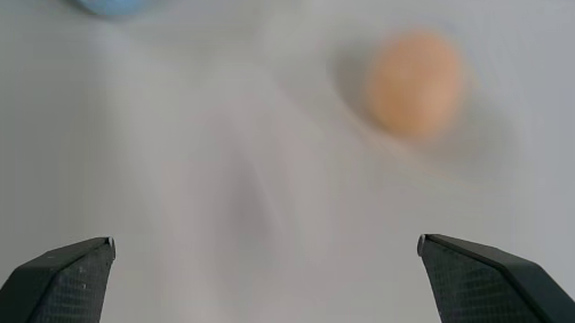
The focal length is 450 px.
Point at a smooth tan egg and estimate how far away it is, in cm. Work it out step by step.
Location: (416, 81)
Edge pixels: (393, 133), (441, 37)
Size in the image = √((441 − 393)² + (133 − 37)²) = 107 px
Actual size ≈ 5.1 cm
Distance = focal length × actual size ÷ size in the image = 450 × 5.1 ÷ 107 = 21.4 cm
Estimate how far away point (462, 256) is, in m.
0.085
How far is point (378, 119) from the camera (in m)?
0.227
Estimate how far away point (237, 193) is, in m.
0.200
